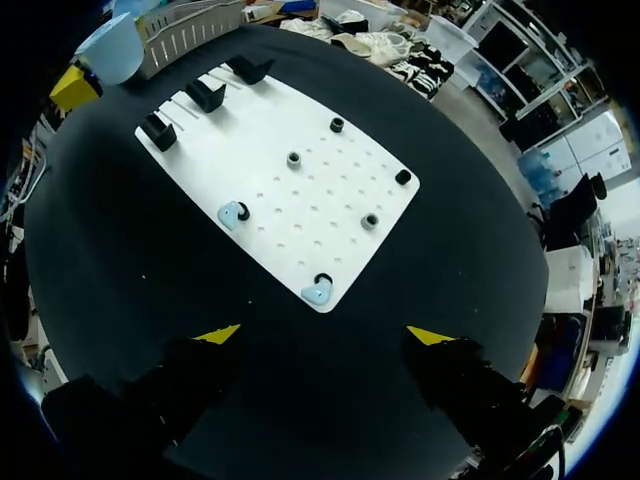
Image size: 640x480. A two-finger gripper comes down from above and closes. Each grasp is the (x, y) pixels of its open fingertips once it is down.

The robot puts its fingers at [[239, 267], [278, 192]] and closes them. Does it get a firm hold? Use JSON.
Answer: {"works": false, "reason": "slips"}

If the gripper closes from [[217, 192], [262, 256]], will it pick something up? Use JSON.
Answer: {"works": true}

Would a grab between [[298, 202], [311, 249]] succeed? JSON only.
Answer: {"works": false, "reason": "misses"}

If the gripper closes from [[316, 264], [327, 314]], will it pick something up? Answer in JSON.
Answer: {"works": true}

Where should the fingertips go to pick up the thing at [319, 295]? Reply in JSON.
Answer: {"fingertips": [[304, 269], [323, 315]]}

